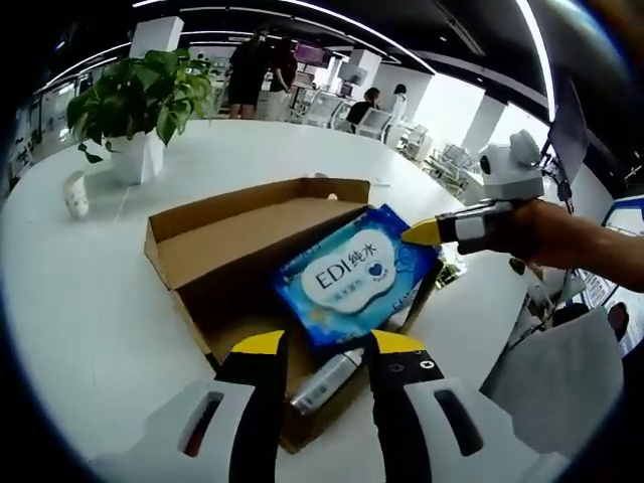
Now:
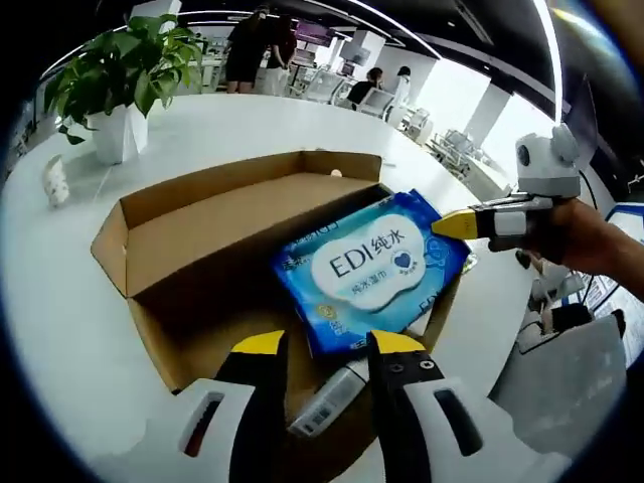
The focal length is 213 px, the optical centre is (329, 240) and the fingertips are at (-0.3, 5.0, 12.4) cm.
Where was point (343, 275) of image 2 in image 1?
[327, 286]
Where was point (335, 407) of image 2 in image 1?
[331, 383]
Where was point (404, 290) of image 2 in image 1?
[377, 294]
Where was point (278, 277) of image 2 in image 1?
[276, 292]
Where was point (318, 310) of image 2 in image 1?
[309, 315]
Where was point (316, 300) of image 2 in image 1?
[307, 308]
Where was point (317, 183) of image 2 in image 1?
[316, 206]
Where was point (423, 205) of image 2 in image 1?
[393, 218]
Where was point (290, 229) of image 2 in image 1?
[285, 250]
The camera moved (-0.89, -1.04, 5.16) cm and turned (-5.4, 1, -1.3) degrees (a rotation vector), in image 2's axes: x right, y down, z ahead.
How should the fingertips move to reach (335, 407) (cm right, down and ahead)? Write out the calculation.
Match in image 1: (331, 383)
Lens distortion: too large to triangulate
Depth ≈ 13.2 cm
Right of the camera ≈ 0.5 cm
Down from the camera ≈ 13.4 cm
Offset = (right, down, depth) − fingertips = (0.5, 13.4, 13.2) − (-0.3, 5.0, 12.4) = (0.8, 8.4, 0.8) cm
Between the fingers? no
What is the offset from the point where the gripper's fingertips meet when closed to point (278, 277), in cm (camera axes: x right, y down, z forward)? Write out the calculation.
Match in image 1: (276, 292)
Lens distortion: small
Without the rotation = (276, 292) rotated by (5.4, -1, 1.3) degrees = (272, 270)
Disparity in y = 270 − 277 = -7 px, too small to triangulate
Depth ≈ 17.0 cm
Right of the camera ≈ -4.2 cm
Down from the camera ≈ 3.1 cm
Offset = (right, down, depth) − fingertips = (-4.2, 3.1, 17.0) − (-0.3, 5.0, 12.4) = (-3.9, -1.9, 4.6) cm
Between the fingers? no
